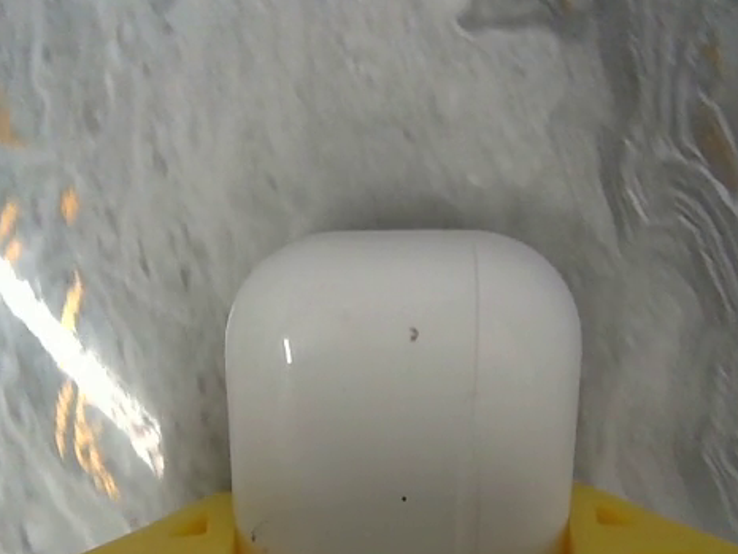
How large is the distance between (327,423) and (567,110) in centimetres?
5.7

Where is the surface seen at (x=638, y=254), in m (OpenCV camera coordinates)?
(0.042, -0.003, 0.094)

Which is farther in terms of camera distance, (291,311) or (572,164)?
(572,164)

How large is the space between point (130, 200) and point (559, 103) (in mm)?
64

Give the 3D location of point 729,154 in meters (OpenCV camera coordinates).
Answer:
(0.055, -0.019, 0.093)

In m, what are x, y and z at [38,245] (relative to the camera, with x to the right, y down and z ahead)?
(-0.048, -0.005, 0.091)

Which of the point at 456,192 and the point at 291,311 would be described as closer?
the point at 291,311

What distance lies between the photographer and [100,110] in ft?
0.29

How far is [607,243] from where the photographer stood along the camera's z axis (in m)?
0.09

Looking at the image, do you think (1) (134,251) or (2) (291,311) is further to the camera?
(1) (134,251)

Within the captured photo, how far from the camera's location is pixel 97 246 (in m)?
0.09

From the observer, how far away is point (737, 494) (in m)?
0.10

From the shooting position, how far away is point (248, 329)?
74 millimetres

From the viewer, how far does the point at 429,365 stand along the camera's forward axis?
0.07 metres

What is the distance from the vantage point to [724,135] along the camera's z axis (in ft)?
0.30

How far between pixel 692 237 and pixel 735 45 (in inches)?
1.14

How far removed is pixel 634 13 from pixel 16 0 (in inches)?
3.41

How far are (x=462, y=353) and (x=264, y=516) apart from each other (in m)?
0.03

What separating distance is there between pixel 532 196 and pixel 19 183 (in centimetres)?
7.4

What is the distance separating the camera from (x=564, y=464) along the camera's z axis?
7.5 cm

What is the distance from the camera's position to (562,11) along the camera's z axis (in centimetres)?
8.9
